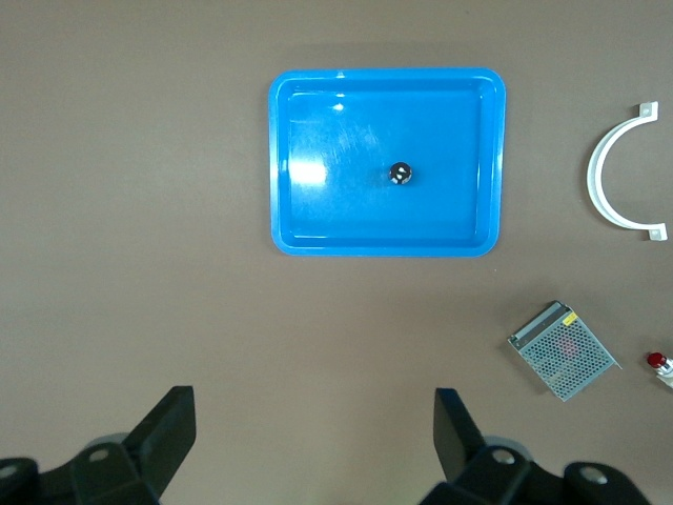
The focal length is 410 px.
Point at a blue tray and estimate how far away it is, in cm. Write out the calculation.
Pixel: (342, 125)
Opposite edges: (270, 162), (501, 162)
Apparent span = 501 − 270 = 231 px
True span ≈ 33.1 cm
Distance from the camera = focal length × true span ÷ apparent span = 410 × 33.1 ÷ 231 = 58.7 cm
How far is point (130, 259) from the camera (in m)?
0.650
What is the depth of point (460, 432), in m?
0.119
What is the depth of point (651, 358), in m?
0.627
